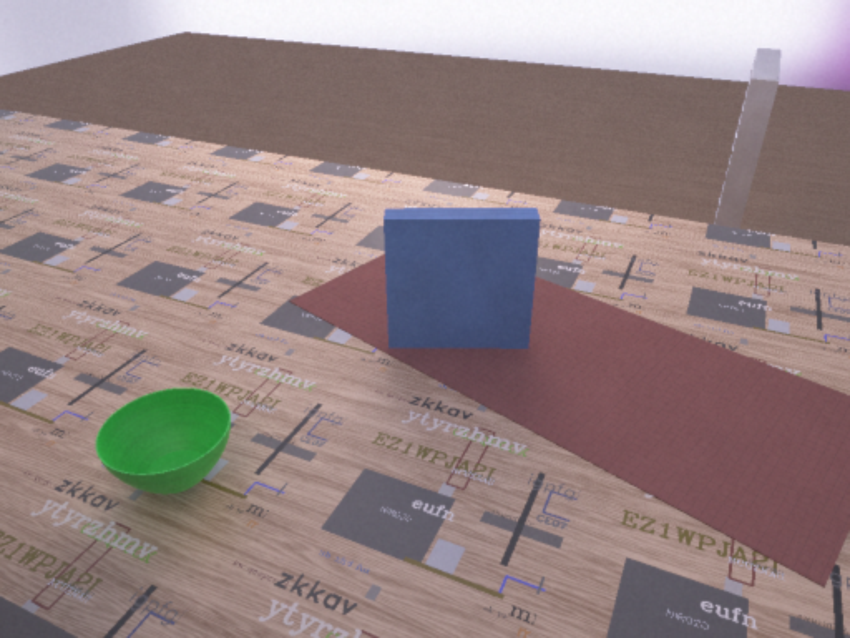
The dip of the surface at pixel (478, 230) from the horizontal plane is 90 degrees.
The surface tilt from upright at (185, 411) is 26 degrees.
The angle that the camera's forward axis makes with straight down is 57 degrees.
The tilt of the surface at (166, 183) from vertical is 90 degrees.
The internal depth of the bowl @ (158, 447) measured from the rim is 46 millimetres.
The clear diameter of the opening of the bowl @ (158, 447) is 96 millimetres.
